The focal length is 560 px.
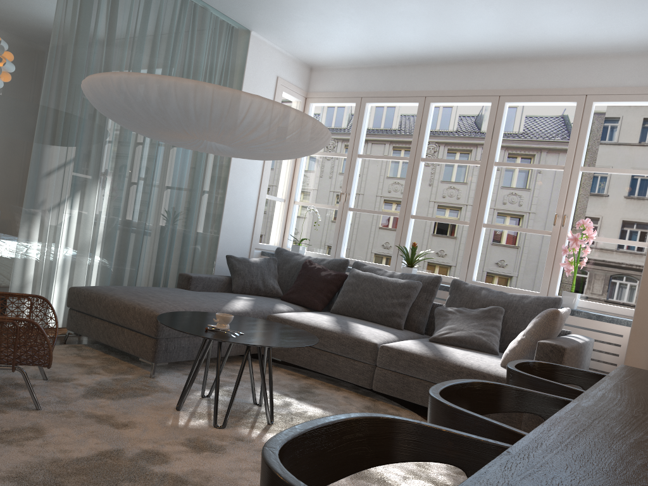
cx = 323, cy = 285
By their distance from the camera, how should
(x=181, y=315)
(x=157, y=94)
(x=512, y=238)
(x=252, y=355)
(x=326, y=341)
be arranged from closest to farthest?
(x=157, y=94), (x=181, y=315), (x=326, y=341), (x=252, y=355), (x=512, y=238)

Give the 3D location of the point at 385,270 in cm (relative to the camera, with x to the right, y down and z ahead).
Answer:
(51, -12, 472)

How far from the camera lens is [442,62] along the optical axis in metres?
5.07

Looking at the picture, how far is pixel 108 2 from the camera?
3.94m

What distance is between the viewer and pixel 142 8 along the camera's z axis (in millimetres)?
4169

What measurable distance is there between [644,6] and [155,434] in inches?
151

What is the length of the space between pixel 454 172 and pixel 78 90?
2396 inches

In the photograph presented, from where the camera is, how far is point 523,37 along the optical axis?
4276 mm

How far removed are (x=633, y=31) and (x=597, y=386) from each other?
3264mm

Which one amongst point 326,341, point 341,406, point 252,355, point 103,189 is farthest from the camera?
point 252,355

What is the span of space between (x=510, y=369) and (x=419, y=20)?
3345 millimetres

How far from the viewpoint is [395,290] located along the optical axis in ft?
14.4

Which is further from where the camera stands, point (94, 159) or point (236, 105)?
point (94, 159)

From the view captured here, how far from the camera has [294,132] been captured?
302 centimetres

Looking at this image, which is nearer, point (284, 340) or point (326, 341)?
point (284, 340)

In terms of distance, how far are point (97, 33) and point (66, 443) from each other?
117 inches

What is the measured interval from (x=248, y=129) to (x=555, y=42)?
2.75 meters

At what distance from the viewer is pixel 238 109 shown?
109 inches

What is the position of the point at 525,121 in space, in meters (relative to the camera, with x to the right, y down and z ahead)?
(20.61, -16.69, 57.21)

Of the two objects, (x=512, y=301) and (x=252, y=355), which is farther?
(x=252, y=355)

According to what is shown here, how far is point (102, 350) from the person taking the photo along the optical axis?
3842 mm

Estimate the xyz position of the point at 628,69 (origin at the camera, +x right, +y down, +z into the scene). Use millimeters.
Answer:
(2305, -1636, 4243)

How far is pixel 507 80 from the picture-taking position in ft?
15.6
